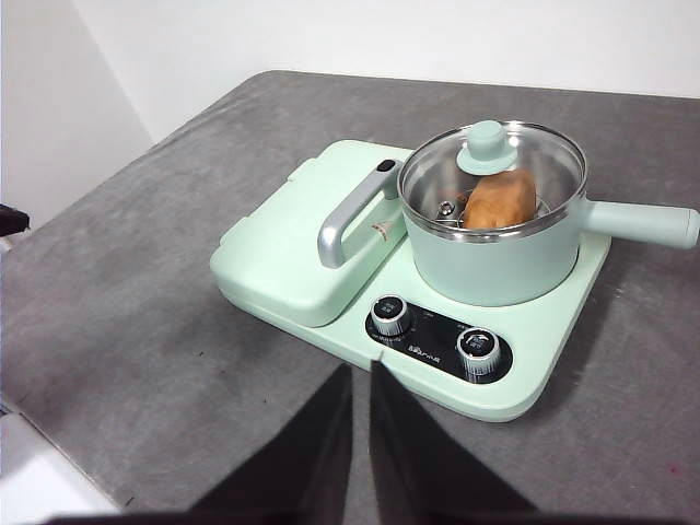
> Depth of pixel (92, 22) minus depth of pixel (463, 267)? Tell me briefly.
Roughly 96.7 cm farther from the camera.
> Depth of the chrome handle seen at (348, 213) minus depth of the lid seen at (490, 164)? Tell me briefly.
Roughly 6.6 cm farther from the camera.
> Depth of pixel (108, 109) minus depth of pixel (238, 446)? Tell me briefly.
Roughly 103.3 cm farther from the camera.
